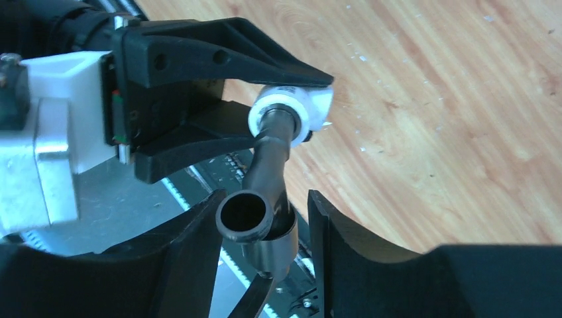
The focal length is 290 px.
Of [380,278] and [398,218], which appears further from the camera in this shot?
[398,218]

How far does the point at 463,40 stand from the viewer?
0.356 metres

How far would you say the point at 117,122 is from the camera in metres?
0.147

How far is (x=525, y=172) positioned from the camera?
369 mm

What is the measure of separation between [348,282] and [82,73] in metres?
0.136

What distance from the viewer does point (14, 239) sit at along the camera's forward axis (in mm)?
592

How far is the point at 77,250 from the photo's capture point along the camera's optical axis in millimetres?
579

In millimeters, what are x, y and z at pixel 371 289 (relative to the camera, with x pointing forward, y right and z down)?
(52, 17, 24)

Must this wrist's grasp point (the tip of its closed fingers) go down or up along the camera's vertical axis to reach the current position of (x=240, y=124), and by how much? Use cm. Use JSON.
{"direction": "up", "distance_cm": 4.3}

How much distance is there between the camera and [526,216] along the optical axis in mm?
379

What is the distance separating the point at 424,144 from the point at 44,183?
16.07 inches

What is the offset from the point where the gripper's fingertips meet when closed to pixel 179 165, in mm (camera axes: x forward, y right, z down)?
(24, -54, -15)

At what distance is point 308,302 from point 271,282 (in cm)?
38.7

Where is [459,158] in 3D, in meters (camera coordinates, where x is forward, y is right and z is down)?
(0.385, 0.246, 0.002)

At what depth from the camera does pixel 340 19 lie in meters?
0.385

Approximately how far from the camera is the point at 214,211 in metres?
0.116

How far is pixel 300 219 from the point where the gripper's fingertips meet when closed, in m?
0.329

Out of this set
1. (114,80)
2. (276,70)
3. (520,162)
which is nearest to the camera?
(114,80)

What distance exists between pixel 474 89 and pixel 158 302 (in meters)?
0.427

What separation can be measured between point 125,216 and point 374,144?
463mm

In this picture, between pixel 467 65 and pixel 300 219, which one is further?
pixel 300 219

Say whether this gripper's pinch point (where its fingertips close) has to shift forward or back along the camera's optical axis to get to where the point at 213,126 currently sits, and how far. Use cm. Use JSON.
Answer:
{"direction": "forward", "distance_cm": 4.3}

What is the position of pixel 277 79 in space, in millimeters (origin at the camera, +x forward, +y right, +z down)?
(171, -1, -47)

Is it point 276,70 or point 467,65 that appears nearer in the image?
point 276,70

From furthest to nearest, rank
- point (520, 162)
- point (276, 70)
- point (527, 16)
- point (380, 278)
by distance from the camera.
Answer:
point (520, 162) → point (527, 16) → point (276, 70) → point (380, 278)

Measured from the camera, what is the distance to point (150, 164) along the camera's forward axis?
0.514ft
